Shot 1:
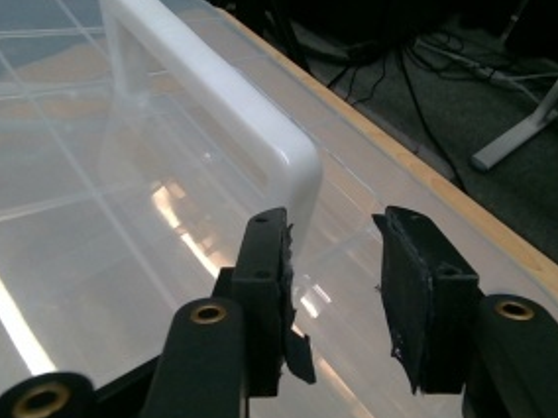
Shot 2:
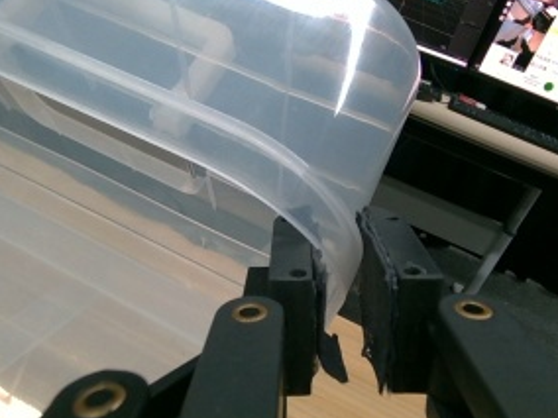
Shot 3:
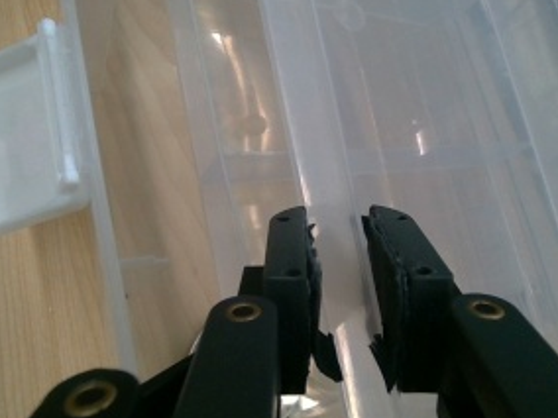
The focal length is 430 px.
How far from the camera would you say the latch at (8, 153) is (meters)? Roughly 0.16 metres from the viewpoint.
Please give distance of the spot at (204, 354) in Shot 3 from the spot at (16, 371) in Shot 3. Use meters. 0.19 metres
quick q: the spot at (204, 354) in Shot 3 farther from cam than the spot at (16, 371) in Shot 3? No.
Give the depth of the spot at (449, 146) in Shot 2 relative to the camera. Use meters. 0.99 metres from the camera.
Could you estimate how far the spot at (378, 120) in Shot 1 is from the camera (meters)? It's 1.48 metres away.
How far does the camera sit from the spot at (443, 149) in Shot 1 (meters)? It's about 1.42 metres away.
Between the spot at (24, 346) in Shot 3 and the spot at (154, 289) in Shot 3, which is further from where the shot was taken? The spot at (154, 289) in Shot 3 is the farther one.
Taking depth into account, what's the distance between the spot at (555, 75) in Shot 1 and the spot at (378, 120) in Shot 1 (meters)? It's about 0.82 metres.
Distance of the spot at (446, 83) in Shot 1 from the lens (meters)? The depth is 1.64 metres.
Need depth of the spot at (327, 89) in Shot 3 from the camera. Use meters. I'd say 0.15 metres.
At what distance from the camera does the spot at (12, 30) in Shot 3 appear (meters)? Roughly 0.25 metres.
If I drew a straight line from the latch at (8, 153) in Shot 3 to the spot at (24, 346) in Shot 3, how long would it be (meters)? Roughly 0.10 metres.
